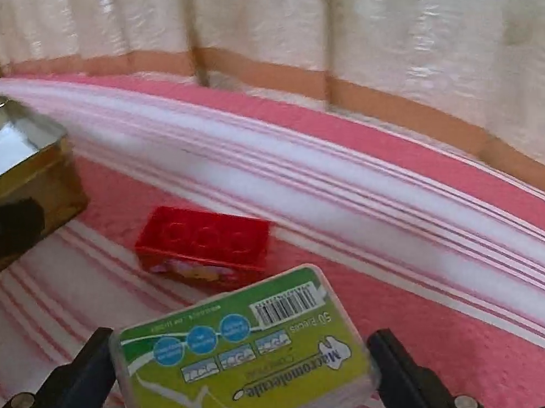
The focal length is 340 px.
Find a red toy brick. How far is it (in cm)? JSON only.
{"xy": [206, 245], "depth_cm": 15.6}
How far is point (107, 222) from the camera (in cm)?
19.4
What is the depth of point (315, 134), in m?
0.267
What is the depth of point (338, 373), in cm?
9.3
